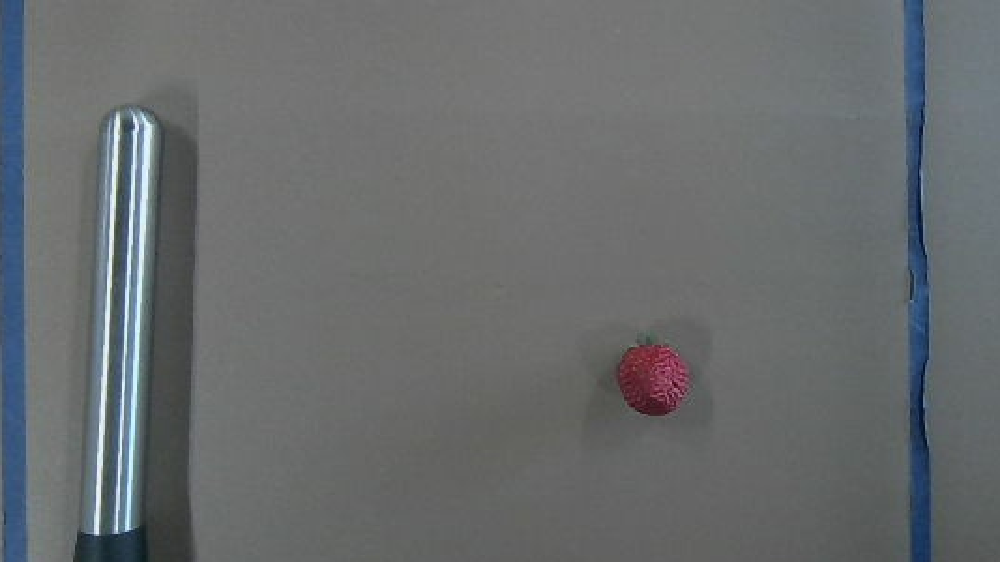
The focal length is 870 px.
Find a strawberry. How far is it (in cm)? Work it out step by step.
Location: (654, 373)
Edge pixels: (626, 352), (678, 404)
Apparent size = sqrt((678 - 626)^2 + (404 - 352)^2) = 74 px
Physical size: about 3.0 cm
Depth = focal length * physical size / apparent size = 870 * 3.0 / 74 = 35.3 cm
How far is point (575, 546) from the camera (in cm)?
38.8
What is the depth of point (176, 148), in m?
0.37
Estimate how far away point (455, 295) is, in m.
0.38
